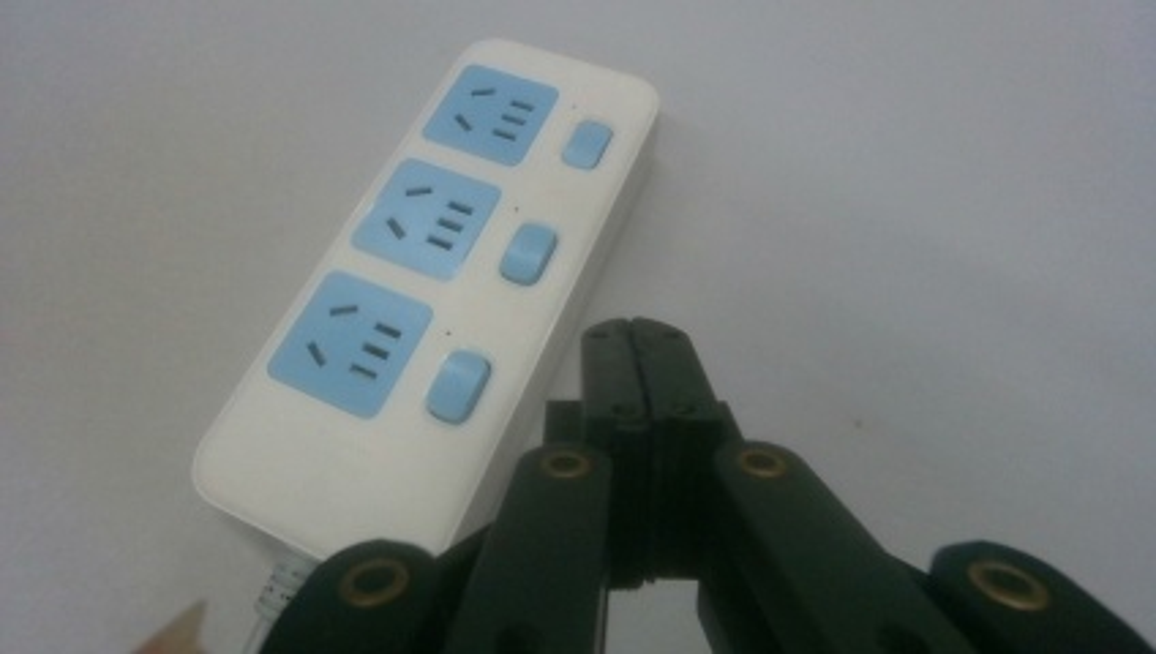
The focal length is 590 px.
Tip to tip, the switch measures about 1.9 centimetres.
The real width of the switch is roughly 1.2 centimetres.
The distance separating the strip seen at (437, 273) and the switch seen at (459, 388) is roughly 3.5 centimetres.
